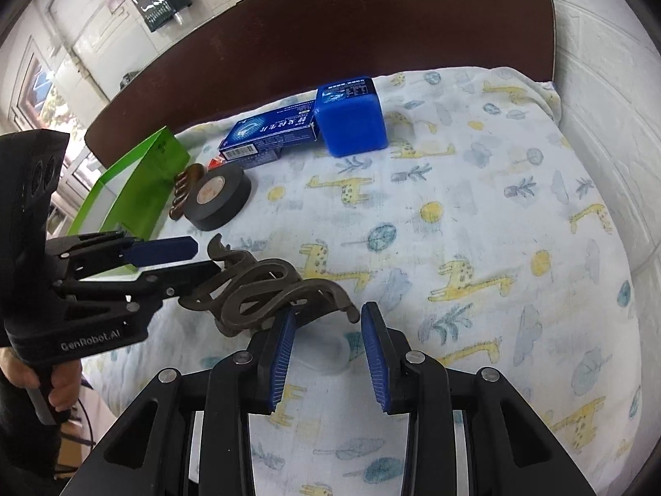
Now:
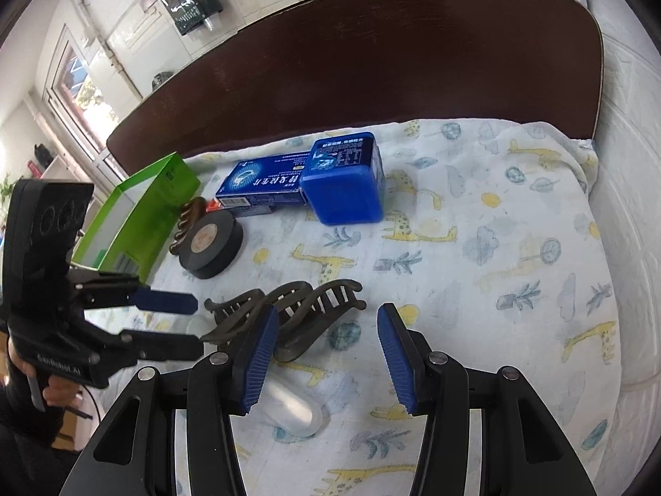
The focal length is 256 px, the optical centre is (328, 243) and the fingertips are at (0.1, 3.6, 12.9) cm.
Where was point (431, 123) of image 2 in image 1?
[414, 73]
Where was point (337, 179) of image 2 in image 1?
[350, 107]
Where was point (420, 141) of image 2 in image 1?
[407, 88]
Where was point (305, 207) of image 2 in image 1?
[313, 146]
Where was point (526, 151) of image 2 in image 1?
[498, 90]
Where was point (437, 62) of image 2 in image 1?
[415, 24]
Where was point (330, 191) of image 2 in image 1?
[342, 120]
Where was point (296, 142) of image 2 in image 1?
[291, 100]
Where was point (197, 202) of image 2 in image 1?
[193, 167]
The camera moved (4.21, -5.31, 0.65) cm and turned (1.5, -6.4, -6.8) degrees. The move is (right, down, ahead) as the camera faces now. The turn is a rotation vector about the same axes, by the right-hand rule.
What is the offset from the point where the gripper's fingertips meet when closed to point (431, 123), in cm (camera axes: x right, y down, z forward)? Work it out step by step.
Match in image 1: (414, 73)
Lens distortion: too large to triangulate
Depth by eye ≈ 20.9 cm
Right of the camera ≈ 9.8 cm
Down from the camera ≈ -11.4 cm
Offset = (right, down, depth) - fingertips = (9.8, -11.4, 20.9) - (0.1, 3.6, 12.9) = (9.7, -15.0, 8.0) cm
Would the fingertips close on that exact spot? no
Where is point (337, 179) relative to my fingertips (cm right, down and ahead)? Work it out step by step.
Match in image 1: (350, 107)
Lens distortion: too large to triangulate
Depth by eye ≈ 16.8 cm
Right of the camera = (x - centre x) · depth / focal length = (337 - 328) · 16.8 / 256 = 0.6 cm
Down from the camera = (y - centre y) · depth / focal length = (179 - 243) · 16.8 / 256 = -4.2 cm
Offset = (right, down, depth) - fingertips = (0.6, -4.2, 16.8) - (0.1, 3.6, 12.9) = (0.5, -7.8, 3.9) cm
Would the fingertips close on that exact spot? no
